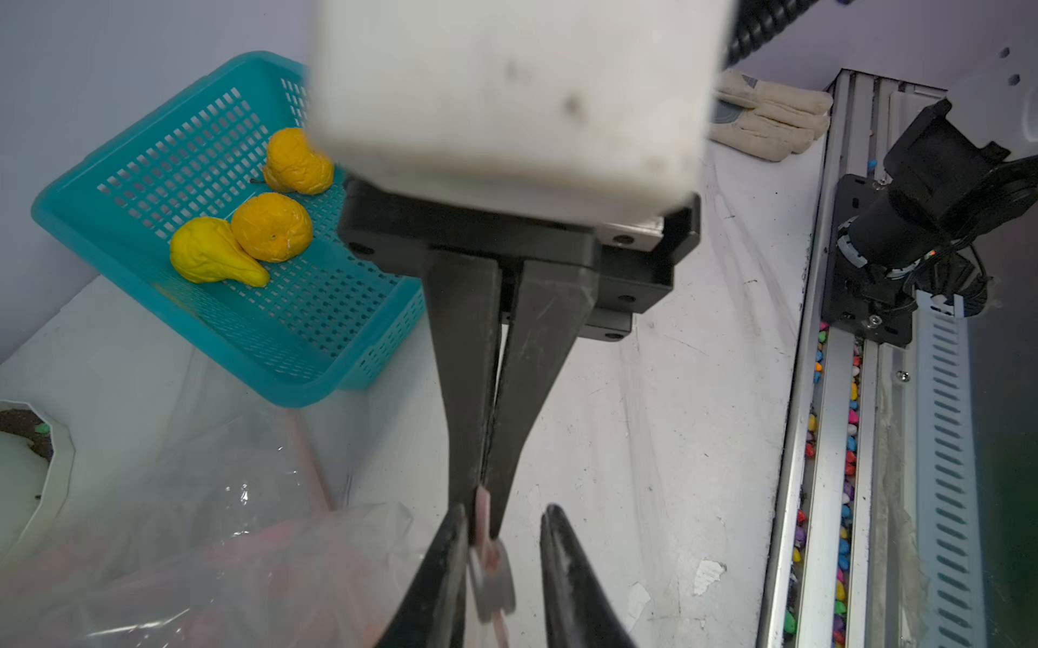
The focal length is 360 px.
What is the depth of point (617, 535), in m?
0.282
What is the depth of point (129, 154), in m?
0.354
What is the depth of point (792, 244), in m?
0.397
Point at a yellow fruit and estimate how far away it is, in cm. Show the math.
Position in the image: (207, 255)
Edges: (218, 280), (222, 220)
Size in the image = sqrt((222 - 218)^2 + (280 - 220)^2) = 60 px
True size: about 5.8 cm
Depth = focal length * true size / size in the image = 360 * 5.8 / 60 = 34.8 cm
